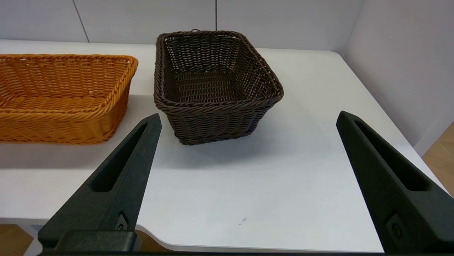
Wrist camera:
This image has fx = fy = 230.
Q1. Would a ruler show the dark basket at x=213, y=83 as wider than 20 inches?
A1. No.

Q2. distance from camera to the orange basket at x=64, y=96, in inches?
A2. 18.8 inches.

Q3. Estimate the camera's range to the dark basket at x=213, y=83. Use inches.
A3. 21.2 inches.

